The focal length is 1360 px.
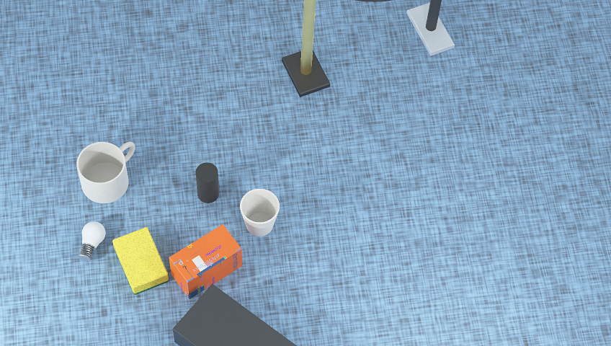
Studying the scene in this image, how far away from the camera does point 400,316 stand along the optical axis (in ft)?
8.161

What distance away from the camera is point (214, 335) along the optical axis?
238.9cm

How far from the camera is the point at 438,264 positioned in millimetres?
2540

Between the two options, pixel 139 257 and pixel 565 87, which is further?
pixel 565 87

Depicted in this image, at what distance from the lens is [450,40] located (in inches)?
108.82

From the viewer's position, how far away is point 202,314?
7.897ft

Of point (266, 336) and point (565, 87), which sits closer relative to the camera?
point (266, 336)

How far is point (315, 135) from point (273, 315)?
15.26 inches

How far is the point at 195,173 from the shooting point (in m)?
2.520

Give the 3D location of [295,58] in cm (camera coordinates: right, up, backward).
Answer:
(-2.1, 23.0, -273.1)

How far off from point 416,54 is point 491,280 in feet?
1.687

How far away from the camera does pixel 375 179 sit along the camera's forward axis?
2.622 meters

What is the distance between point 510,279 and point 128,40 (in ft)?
2.971

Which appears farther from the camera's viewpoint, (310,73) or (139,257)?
(310,73)

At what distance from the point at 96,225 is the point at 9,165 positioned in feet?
0.775

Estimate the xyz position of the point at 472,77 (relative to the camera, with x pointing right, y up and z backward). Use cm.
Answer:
(33.7, 19.3, -274.0)

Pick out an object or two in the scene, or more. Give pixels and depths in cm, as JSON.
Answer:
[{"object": "cylinder", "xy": [207, 182], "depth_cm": 251.3}, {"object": "bulb", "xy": [91, 239], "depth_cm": 250.2}]

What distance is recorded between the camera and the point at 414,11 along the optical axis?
2795 mm
